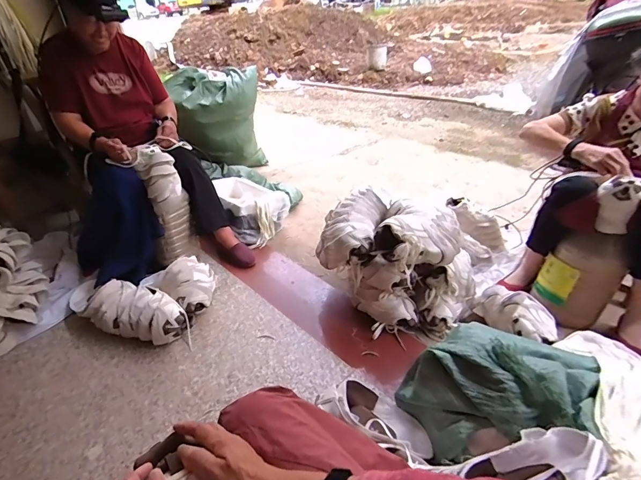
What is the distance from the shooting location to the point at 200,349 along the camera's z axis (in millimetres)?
1100

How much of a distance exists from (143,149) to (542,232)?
4.541 feet

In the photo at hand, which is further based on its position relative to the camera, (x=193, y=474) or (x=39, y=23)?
(x=39, y=23)

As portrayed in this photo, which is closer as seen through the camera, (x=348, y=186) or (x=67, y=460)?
(x=67, y=460)

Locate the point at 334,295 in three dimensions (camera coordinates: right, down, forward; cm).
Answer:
(4.0, 18.3, 123.5)

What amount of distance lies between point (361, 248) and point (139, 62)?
111.9 cm

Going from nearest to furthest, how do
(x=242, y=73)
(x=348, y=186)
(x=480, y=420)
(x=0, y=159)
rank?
(x=480, y=420), (x=0, y=159), (x=242, y=73), (x=348, y=186)

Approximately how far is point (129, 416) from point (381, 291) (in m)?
0.767

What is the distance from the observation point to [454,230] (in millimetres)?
1113

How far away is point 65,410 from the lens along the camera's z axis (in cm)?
91.2

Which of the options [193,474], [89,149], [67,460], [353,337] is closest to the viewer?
[193,474]

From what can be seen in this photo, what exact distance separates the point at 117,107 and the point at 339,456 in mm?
1392

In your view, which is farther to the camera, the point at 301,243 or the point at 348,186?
the point at 348,186

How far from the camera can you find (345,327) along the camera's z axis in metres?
1.162

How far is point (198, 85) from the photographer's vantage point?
209.7 cm

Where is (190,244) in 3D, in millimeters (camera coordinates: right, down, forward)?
(-514, 17, 1404)

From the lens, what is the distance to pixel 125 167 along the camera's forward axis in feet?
3.907

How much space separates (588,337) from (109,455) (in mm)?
1259

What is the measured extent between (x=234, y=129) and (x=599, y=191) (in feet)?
5.569

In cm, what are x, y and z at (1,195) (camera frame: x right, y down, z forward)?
(-139.5, -19.6, 148.8)

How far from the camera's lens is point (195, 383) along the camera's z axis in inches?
39.36

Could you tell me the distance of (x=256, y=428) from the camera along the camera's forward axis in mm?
463

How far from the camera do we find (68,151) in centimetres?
137.7
